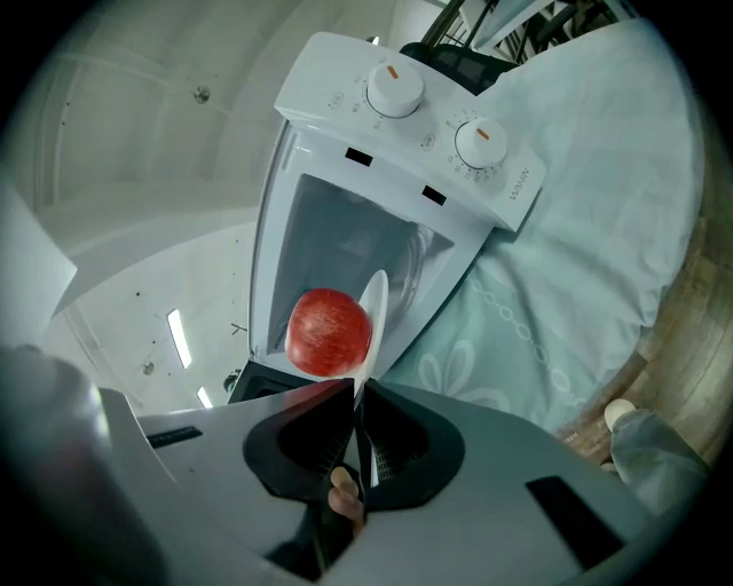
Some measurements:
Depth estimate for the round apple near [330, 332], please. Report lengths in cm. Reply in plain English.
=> 14.1 cm, roughly.
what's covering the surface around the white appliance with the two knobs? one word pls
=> Cloth
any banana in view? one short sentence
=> No, there's no banana in view.
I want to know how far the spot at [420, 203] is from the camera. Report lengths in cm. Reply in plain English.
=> I'd estimate 15.3 cm.
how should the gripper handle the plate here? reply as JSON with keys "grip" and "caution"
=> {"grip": "hold the rim firmly and keep the plate level", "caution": "move slowly so the fruit doesn't roll off"}
